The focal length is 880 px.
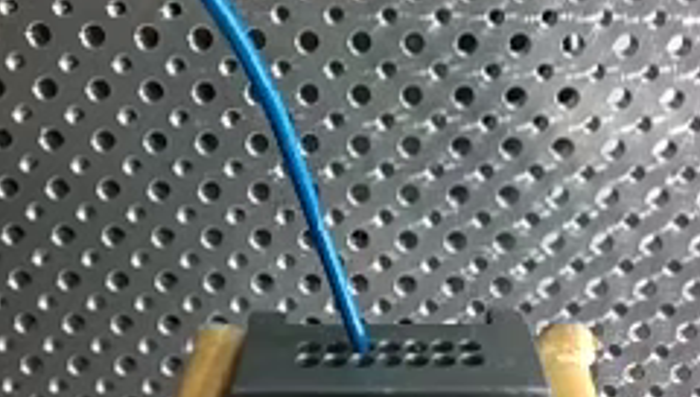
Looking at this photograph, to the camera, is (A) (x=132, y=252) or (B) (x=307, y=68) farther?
(A) (x=132, y=252)

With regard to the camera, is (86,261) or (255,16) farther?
(86,261)

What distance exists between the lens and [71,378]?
384 mm

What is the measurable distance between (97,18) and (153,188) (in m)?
0.068

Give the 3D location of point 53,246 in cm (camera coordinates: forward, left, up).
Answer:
(36.4, 12.1, -2.0)

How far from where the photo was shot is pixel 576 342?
0.128 meters

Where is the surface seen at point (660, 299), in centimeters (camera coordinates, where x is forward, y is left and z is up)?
(36.4, -13.1, -4.2)

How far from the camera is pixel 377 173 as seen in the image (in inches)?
13.77

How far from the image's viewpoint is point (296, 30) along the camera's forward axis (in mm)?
333

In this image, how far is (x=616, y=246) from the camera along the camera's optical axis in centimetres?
35.7

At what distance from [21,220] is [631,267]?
25.0cm

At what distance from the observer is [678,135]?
0.341m

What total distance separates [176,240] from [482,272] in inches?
5.00

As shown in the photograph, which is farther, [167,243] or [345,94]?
[167,243]

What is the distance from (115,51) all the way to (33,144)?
51 mm

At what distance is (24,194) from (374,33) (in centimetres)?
15.4

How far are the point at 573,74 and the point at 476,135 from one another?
0.043m

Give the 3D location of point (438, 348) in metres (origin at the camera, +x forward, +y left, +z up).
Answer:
(0.121, -0.012, -0.021)

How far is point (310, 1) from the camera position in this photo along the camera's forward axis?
329mm

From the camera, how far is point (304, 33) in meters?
0.338

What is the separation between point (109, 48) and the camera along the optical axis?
33.7 centimetres
